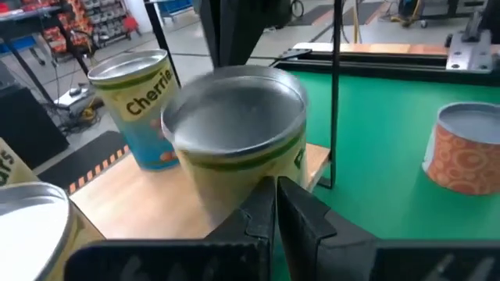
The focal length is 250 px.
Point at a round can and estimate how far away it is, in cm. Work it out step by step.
Pixel: (461, 165)
Opposite edges: (461, 103), (461, 192)
Size in pixels = 192 − 103 = 89 px
Physical size ≈ 8.0 cm
Distance = focal length × physical size / size in pixels = 250 × 8.0 / 89 = 22.5 cm
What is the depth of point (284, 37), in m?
3.569
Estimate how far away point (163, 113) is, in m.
0.117
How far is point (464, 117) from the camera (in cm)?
22.2
